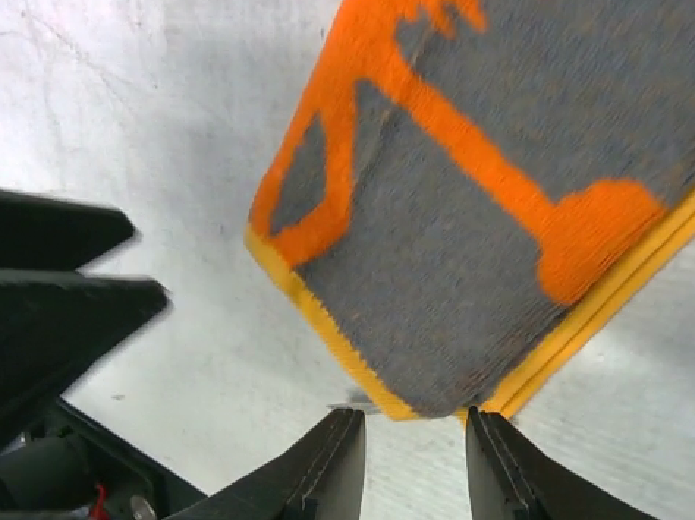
**Question:** What is the current distance between the fingertips and the towel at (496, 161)?
**Answer:** About 82 mm

